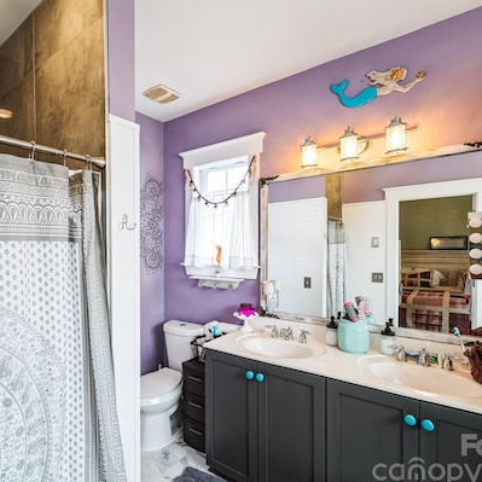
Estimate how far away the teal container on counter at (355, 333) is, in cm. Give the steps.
Endpoints: (353, 321), (353, 353)
Physical size: about 18.7 cm
Size in pixels = 353 - 321 = 32 px
Focal length: about 310 px
Distance from the camera = focal length * physical size / size in pixels = 310 * 18.7 / 32 = 181.2 cm
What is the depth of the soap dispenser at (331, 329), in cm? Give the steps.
Endpoints: (331, 316), (331, 346)
Physical size: about 18.8 cm
Size in pixels = 346 - 316 = 30 px
Distance from the camera = focal length * physical size / size in pixels = 310 * 18.8 / 30 = 194.3 cm
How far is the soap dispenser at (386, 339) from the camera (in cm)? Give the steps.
Endpoints: (388, 319), (388, 355)
Physical size: about 20.4 cm
Size in pixels = 355 - 319 = 36 px
Distance from the camera = focal length * physical size / size in pixels = 310 * 20.4 / 36 = 175.7 cm
